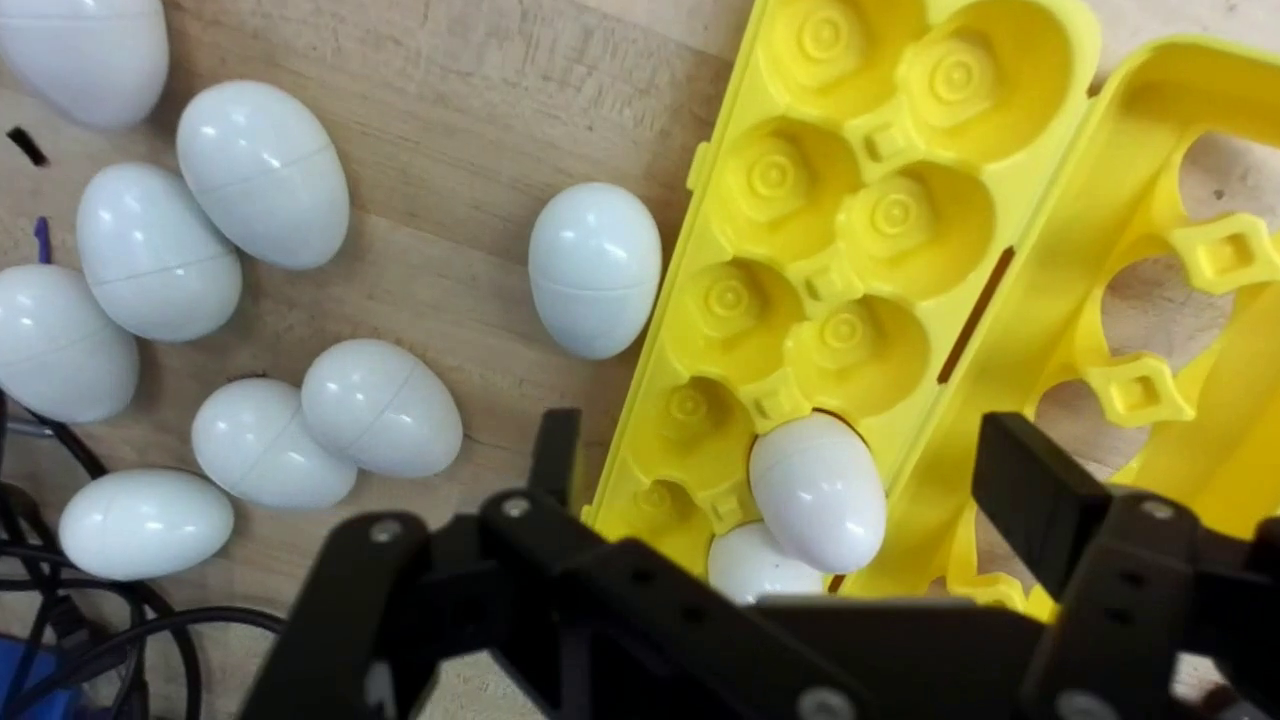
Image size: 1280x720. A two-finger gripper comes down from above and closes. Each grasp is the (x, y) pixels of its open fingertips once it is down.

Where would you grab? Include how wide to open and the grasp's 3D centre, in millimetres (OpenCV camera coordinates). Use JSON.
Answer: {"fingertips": [[291, 329], [392, 495]], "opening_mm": 78, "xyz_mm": [-118, 21, 289]}

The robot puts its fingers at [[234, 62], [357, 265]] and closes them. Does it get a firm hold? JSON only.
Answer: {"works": true}

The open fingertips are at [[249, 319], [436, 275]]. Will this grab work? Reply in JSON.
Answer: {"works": false, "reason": "misses"}

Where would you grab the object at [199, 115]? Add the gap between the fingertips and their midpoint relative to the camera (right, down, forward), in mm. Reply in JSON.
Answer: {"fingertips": [[174, 97], [401, 234]], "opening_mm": 84, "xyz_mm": [-122, -67, 253]}

